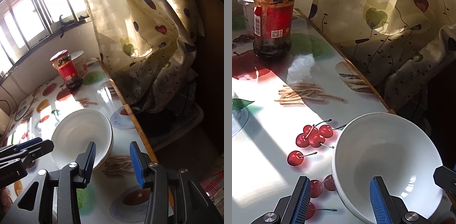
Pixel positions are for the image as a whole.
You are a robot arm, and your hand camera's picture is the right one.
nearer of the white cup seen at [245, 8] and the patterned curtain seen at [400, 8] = white cup
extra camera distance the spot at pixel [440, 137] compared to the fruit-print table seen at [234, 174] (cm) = 68.7
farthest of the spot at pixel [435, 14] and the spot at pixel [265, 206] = spot at pixel [435, 14]
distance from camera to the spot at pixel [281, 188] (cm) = 16.8
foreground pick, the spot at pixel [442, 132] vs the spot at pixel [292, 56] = spot at pixel [292, 56]
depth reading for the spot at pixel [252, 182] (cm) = 16.3
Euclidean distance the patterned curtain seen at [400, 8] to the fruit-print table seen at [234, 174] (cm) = 47.5
